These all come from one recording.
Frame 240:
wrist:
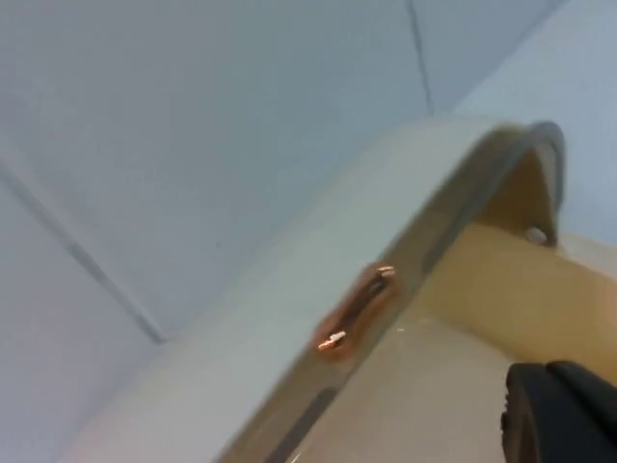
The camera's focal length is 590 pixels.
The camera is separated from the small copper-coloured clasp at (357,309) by 24 cm.
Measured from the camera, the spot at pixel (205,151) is 50 cm away.
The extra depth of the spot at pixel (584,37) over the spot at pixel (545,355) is 30 cm.
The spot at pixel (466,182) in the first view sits 27 cm from the camera.
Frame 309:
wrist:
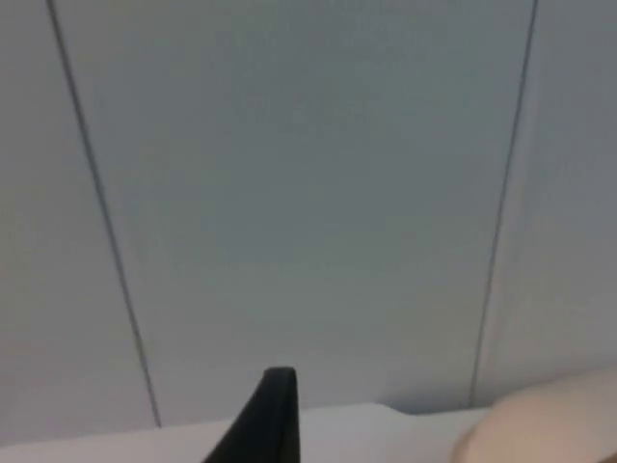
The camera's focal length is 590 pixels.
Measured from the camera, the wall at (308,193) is 57 cm away.
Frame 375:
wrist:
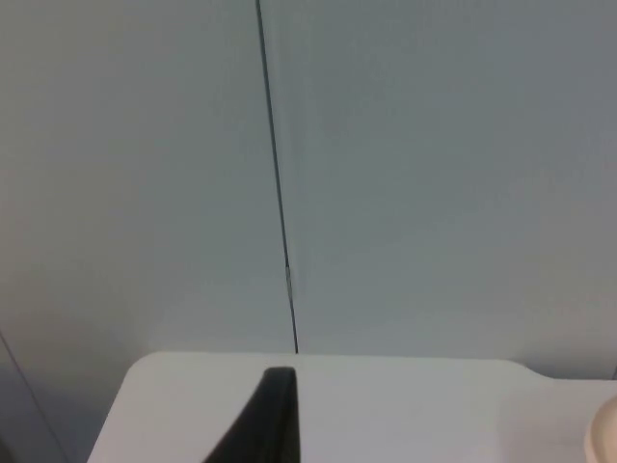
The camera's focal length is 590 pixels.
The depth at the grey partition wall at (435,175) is 59 cm.
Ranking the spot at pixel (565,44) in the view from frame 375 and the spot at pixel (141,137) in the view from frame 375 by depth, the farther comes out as the spot at pixel (141,137) in the view from frame 375.
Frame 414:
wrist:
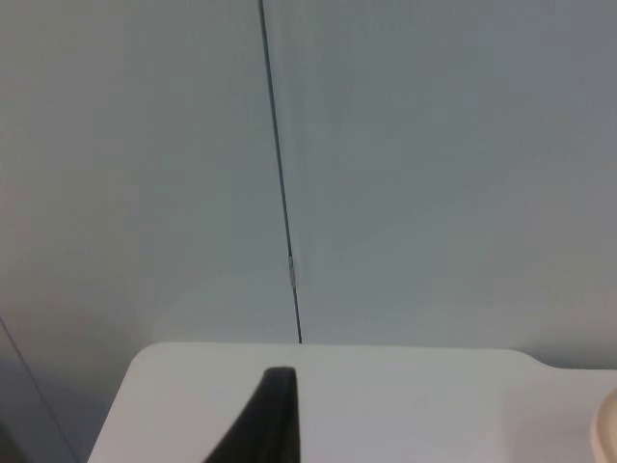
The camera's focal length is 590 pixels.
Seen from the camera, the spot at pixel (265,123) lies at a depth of 57 cm.
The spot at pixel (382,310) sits 72 cm from the camera.
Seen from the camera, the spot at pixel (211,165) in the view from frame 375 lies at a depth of 60 cm.
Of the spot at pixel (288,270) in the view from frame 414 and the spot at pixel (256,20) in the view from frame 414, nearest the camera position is the spot at pixel (256,20) in the view from frame 414.
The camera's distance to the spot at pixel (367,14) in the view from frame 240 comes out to 56 cm.
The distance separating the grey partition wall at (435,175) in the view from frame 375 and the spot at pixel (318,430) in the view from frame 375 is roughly 32 cm.
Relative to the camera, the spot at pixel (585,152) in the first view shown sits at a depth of 61 cm.
